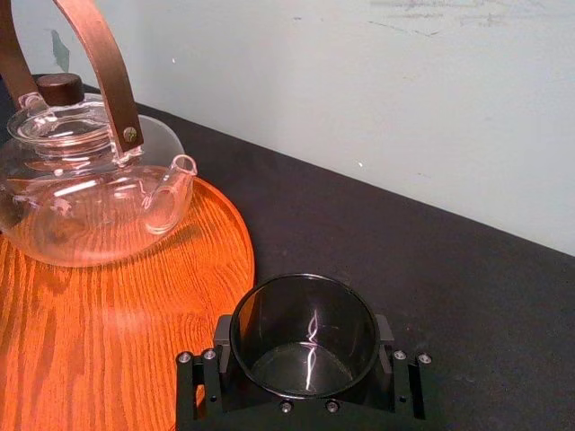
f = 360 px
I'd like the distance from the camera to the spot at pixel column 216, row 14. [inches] 15.9 in.
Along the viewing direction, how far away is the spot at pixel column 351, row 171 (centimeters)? It's roughly 39.1 cm from the lens.
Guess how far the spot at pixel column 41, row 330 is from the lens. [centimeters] Somewhere near 22.5 cm.
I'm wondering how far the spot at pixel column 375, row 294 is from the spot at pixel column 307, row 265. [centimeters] 5.7 cm or so.
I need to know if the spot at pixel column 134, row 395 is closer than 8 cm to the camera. No.
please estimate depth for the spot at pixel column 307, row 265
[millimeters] Estimated at 279 mm.
